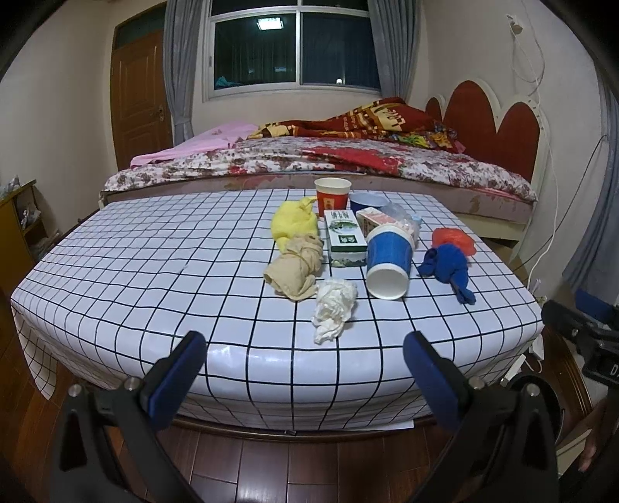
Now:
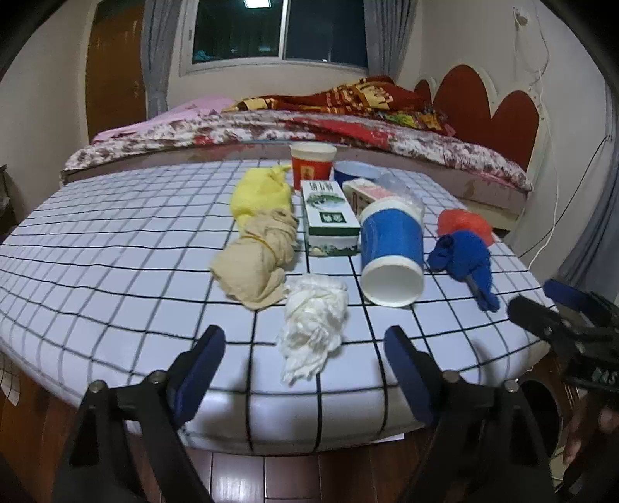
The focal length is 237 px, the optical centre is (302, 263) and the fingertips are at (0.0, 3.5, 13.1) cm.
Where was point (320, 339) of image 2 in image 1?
[338, 313]
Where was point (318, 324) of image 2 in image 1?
[336, 303]
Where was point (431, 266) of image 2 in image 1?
[421, 272]
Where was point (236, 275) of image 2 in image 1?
[283, 279]
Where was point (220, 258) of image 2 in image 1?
[271, 268]
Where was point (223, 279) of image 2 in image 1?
[274, 281]
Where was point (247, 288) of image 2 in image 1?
[290, 287]
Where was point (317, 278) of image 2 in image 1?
[337, 280]
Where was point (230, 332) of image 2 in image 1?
[280, 314]
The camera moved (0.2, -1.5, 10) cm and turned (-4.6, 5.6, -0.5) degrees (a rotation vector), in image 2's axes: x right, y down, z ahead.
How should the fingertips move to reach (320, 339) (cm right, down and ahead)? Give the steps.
Match in image 1: (338, 313)
Lens distortion: small
With the camera's turn undone = (338, 313) rotated by (4.6, -5.6, 0.5) degrees = (314, 293)
Disparity in y = 293 - 339 = -46 px
Pixels from centre = 293 - 263 = 30 px
Depth = (focal length × move down - pixels from centre × move ahead) / disparity = (237 × (-1.5) - 30 × 10) / (-46) = (-355.5 - 300) / (-46) = -655.5 / (-46) = 14.2 cm
Right of the camera ≈ 1.1 cm
Down from the camera ≈ 4.8 cm
From the fingertips = (right, down, depth) - fingertips = (1.1, 4.8, 14.2) - (0.0, 3.5, 13.1) = (1.1, 1.3, 1.1) cm
Between the fingers? maybe
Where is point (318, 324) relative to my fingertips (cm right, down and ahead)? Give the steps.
Match in image 1: (336, 303)
Lens distortion: small
With the camera's turn undone = (336, 303) rotated by (4.6, -5.6, 0.5) degrees = (312, 284)
Disparity in y = 284 - 324 = -40 px
Pixels from centre = 284 - 263 = 21 px
Depth = (focal length × move down - pixels from centre × move ahead) / disparity = (237 × (-1.5) - 21 × 10) / (-40) = (-355.5 - 210) / (-40) = -565.5 / (-40) = 14.1 cm
Right of the camera = (x - centre x) × depth / focal length = (318 - 302) × 14.1 / 237 = 1.0 cm
Down from the camera = (y - centre y) × depth / focal length = (324 - 263) × 14.1 / 237 = 3.6 cm
From the fingertips = (right, down, depth) - fingertips = (1.0, 3.6, 14.1) - (0.0, 3.5, 13.1) = (1.0, 0.1, 1.0) cm
Between the fingers? maybe
